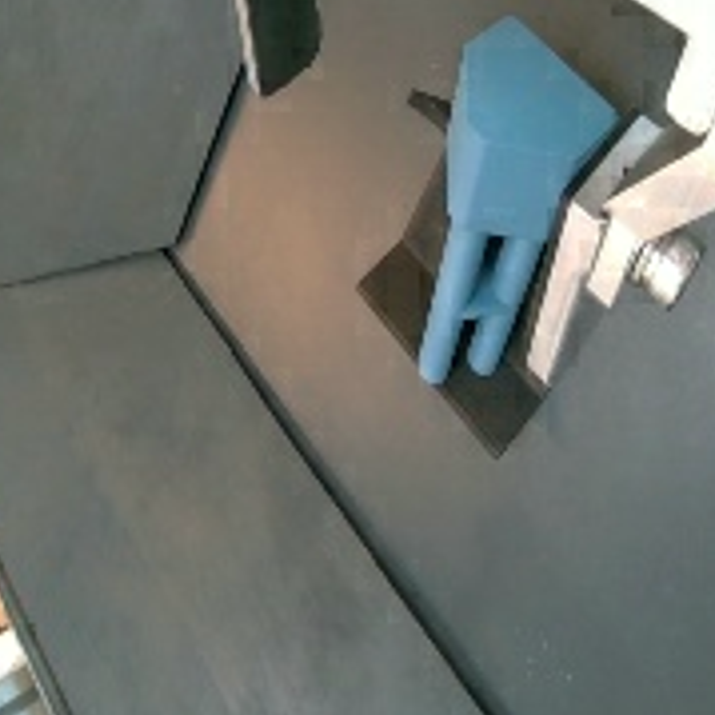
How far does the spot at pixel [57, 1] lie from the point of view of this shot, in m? 0.443
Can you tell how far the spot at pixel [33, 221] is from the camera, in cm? 51.4
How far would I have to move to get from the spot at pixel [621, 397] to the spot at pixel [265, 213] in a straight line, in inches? 10.8
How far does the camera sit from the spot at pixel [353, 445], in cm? 46.0
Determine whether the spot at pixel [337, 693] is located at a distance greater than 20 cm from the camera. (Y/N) Y
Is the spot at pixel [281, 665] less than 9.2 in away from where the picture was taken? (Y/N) N
